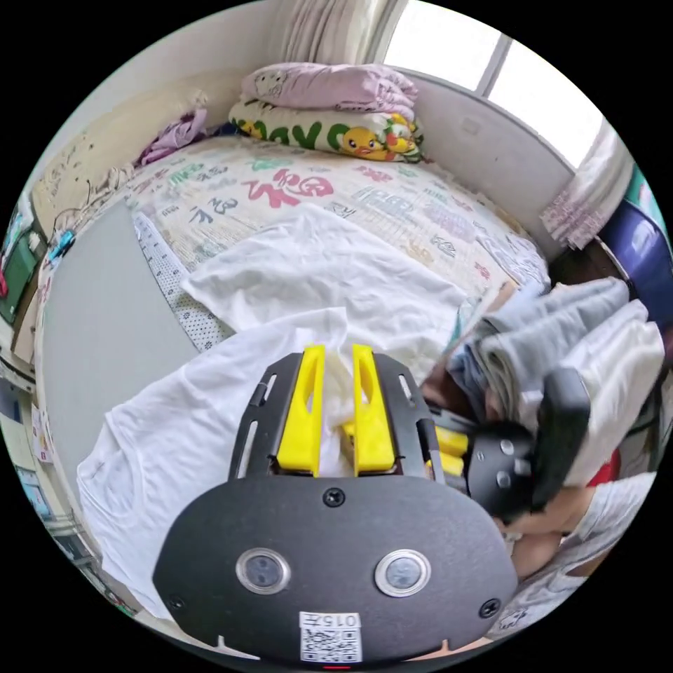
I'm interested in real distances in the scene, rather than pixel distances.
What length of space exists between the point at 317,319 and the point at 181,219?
412 mm

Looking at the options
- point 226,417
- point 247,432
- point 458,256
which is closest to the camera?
point 247,432

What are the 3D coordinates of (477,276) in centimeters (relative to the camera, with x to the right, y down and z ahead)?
(31.3, -14.9, 36.7)

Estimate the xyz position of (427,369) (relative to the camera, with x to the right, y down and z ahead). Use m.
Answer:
(0.103, 0.031, 0.216)

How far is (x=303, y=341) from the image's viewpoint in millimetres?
227

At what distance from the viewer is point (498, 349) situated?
138mm

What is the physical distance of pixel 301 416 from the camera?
7.5 cm

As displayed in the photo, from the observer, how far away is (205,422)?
0.565 ft

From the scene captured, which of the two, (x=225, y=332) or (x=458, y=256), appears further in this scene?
(x=458, y=256)

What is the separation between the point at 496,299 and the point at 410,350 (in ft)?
0.796

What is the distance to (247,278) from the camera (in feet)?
0.757

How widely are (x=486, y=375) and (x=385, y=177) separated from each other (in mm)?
686

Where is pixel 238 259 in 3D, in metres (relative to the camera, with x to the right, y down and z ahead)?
(-0.142, -0.116, 0.239)

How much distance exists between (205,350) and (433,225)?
550 millimetres

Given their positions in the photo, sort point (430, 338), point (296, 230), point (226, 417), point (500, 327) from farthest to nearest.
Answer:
1. point (296, 230)
2. point (430, 338)
3. point (226, 417)
4. point (500, 327)

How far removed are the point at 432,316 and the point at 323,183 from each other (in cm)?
44.7

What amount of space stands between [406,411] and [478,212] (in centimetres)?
92.8

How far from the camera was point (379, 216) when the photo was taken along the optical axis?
37.9 cm

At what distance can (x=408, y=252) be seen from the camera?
343mm

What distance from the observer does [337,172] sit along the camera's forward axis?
468 mm

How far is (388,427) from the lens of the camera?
7.0 cm

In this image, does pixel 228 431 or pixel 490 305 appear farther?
pixel 490 305
